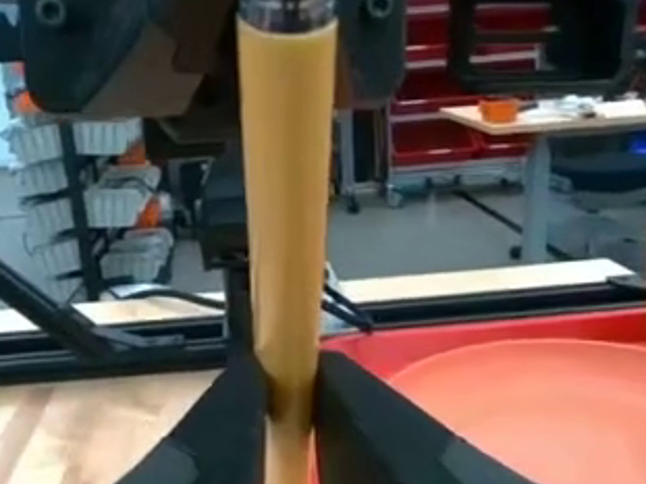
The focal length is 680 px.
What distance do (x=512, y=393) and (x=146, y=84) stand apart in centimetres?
39.6

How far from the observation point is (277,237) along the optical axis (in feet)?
0.268

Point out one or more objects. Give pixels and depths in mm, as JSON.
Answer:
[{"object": "orange handle", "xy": [285, 335], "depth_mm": 92}]

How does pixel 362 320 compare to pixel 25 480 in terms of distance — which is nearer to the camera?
pixel 25 480

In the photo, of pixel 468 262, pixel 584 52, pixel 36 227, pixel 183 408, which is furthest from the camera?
pixel 468 262

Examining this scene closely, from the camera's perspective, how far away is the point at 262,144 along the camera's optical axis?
74 mm

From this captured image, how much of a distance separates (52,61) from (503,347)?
42.0 centimetres

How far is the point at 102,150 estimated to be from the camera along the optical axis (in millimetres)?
2441

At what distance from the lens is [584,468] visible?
401 millimetres

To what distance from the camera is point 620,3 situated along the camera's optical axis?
15.4 cm

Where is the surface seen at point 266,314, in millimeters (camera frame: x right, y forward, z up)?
(-8, 91, -10)

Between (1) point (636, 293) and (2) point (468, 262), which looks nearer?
(1) point (636, 293)

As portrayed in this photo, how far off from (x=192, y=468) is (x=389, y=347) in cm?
47.5

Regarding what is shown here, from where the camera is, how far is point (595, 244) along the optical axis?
333.6 centimetres

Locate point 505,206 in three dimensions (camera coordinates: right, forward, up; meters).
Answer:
(1.075, 4.295, 0.208)

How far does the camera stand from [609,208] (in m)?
3.528

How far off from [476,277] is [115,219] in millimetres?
2173

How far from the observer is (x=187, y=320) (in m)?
0.592
